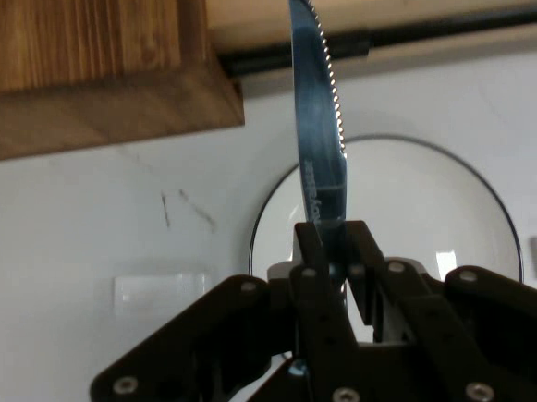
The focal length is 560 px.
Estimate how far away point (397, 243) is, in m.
0.414
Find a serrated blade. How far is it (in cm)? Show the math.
Location: (319, 125)
Edge pixels: (295, 109), (339, 105)
Span in the image = sqrt((339 - 295)^2 + (109 - 105)^2) = 44 px
Physical span: about 1.5 cm
Depth = focal length * physical span / span in the image = 560 * 1.5 / 44 = 19.1 cm
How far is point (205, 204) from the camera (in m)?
0.446
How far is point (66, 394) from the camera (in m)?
0.441
